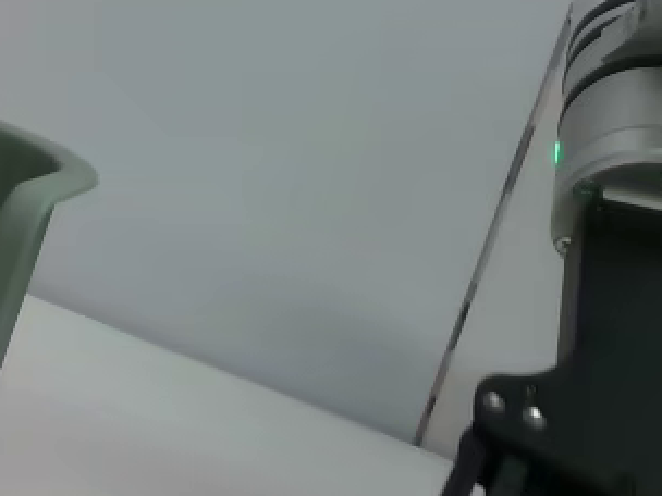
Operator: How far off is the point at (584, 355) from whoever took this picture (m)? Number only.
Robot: 0.360
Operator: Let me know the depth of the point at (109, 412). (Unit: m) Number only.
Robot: 0.716
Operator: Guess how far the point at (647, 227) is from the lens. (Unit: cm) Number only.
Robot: 39.8
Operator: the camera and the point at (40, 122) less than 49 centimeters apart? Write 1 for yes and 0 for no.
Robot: 0
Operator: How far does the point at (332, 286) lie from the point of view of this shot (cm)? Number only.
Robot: 84.7
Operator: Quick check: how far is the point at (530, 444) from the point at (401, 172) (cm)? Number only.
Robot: 50.3
